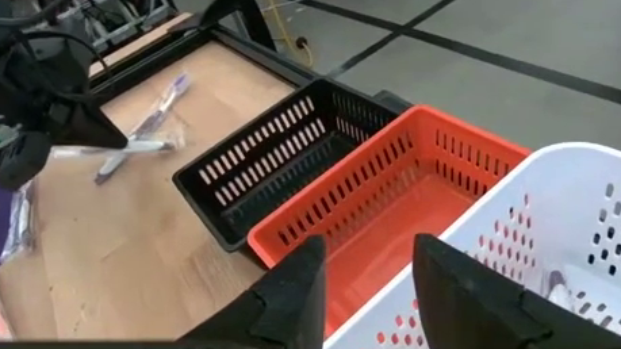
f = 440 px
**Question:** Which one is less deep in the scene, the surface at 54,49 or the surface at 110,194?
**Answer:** the surface at 54,49

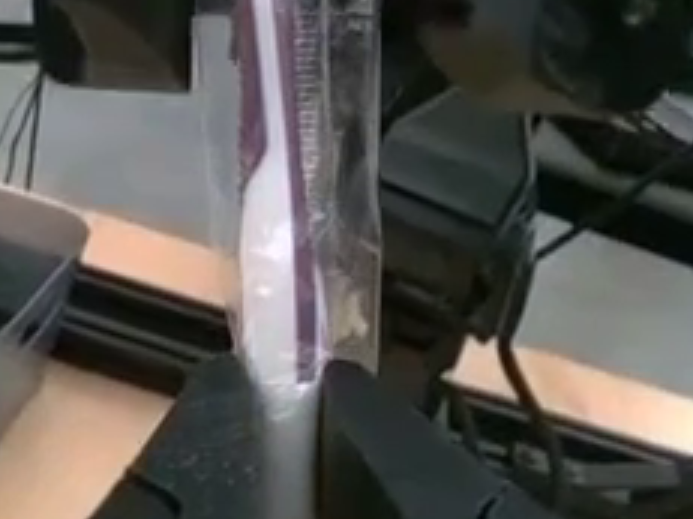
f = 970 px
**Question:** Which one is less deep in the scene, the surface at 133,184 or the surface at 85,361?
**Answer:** the surface at 85,361

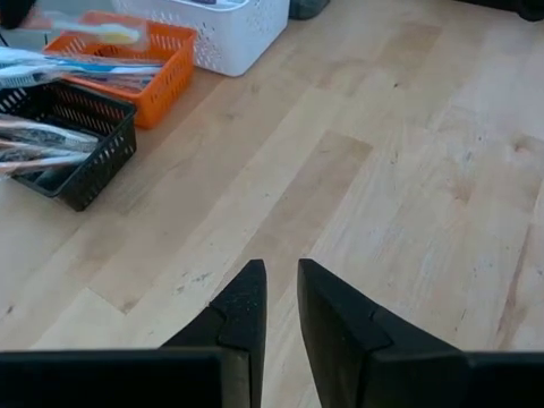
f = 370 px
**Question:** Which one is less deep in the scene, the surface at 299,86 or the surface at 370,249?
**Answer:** the surface at 370,249

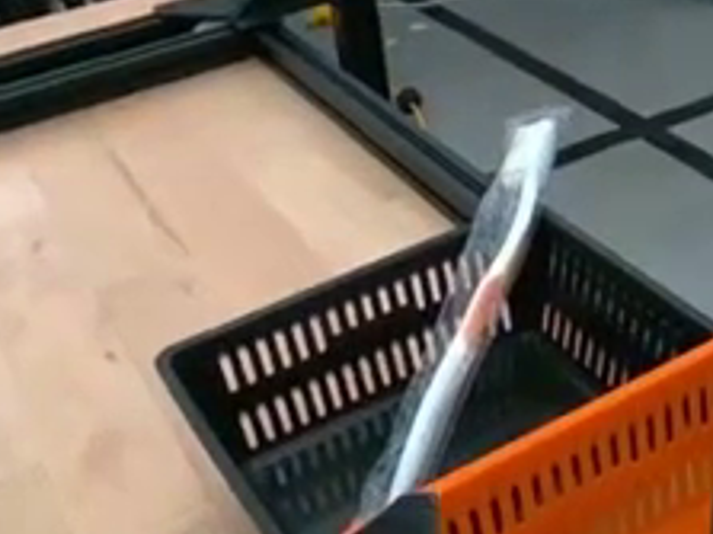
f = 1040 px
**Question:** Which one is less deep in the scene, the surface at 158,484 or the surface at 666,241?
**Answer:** the surface at 158,484

